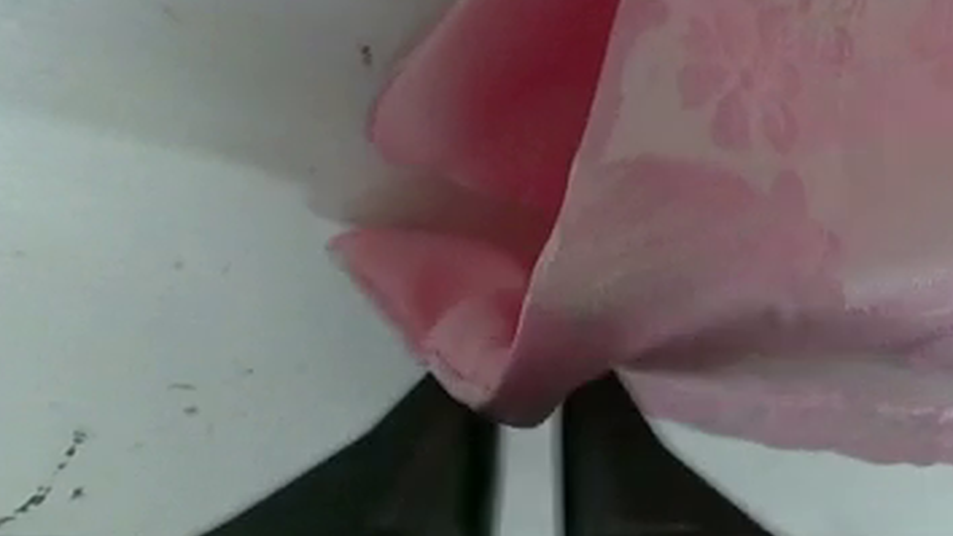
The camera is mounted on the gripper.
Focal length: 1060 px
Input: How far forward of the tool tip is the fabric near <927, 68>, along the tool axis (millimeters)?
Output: 41
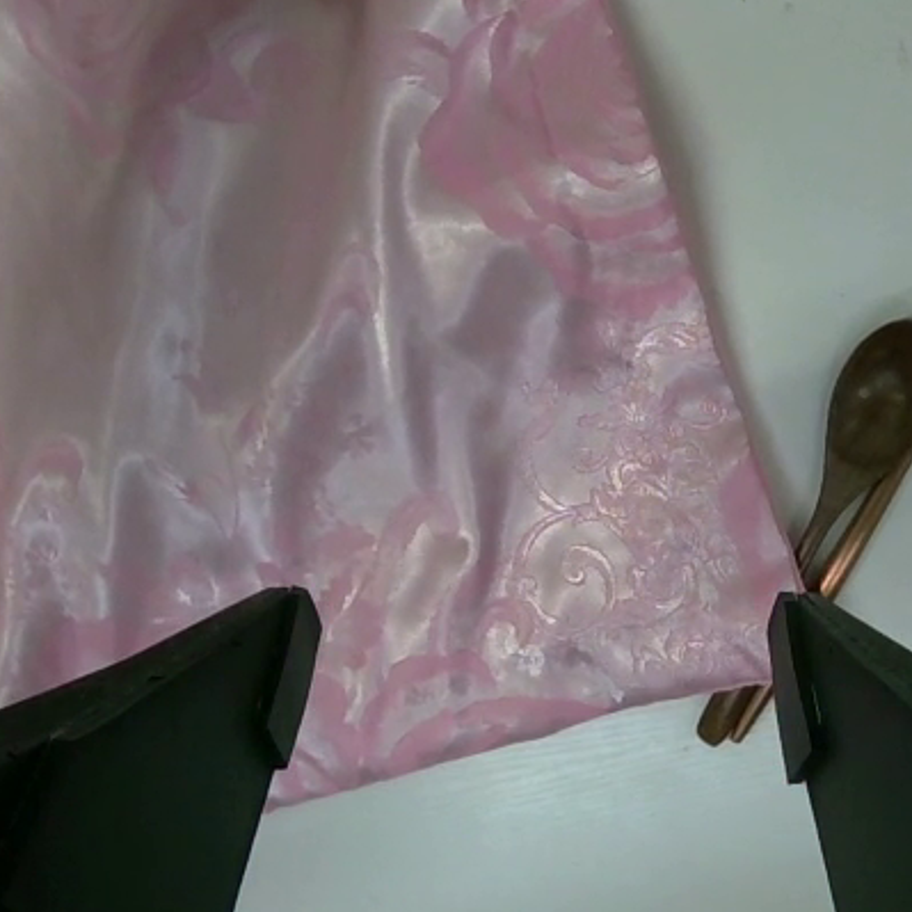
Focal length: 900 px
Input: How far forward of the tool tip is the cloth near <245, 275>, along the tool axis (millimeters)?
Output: 182
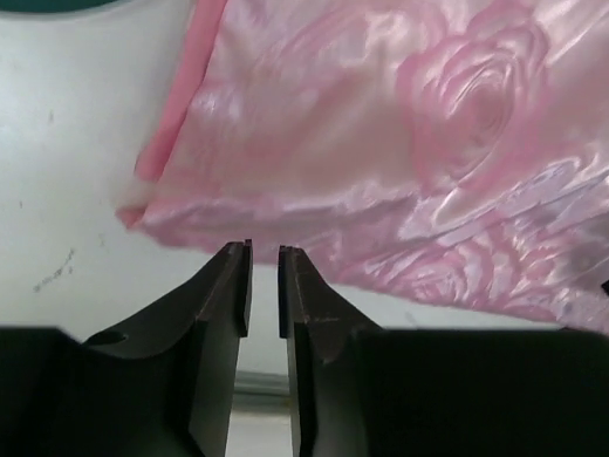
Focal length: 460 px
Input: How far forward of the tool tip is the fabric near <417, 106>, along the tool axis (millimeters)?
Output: 149
